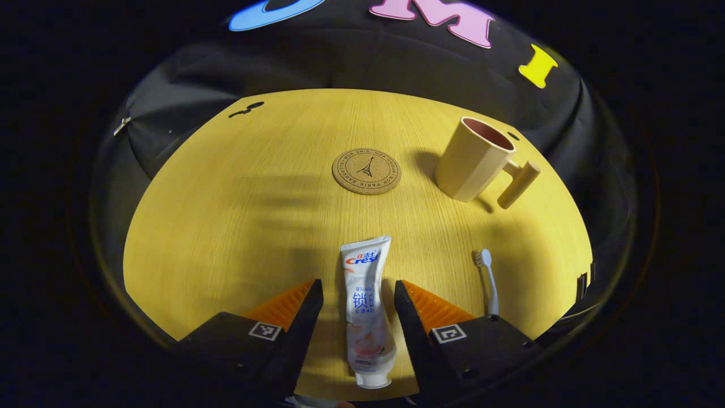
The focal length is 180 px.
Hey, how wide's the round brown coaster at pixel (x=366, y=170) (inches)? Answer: I'd estimate 3.4 in.
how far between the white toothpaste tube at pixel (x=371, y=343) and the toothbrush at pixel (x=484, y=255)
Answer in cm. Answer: Straight line: 15.1 cm.
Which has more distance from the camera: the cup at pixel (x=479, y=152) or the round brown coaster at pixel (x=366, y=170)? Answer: The round brown coaster is farther.
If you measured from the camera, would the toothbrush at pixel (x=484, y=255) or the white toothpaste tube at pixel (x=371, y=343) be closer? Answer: The white toothpaste tube is closer.
